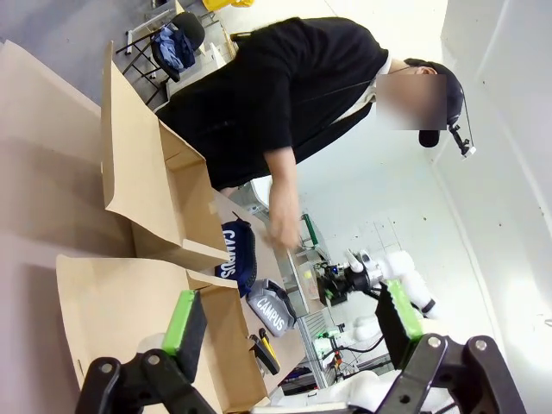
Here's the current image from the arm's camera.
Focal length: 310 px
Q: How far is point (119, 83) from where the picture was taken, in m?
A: 0.343 m
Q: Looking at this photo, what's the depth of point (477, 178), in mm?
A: 2777 mm
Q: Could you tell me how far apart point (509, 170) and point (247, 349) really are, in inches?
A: 108.5 in
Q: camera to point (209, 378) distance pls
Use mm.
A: 499 mm
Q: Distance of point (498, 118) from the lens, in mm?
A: 2158 mm
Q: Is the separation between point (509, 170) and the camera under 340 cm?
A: Yes
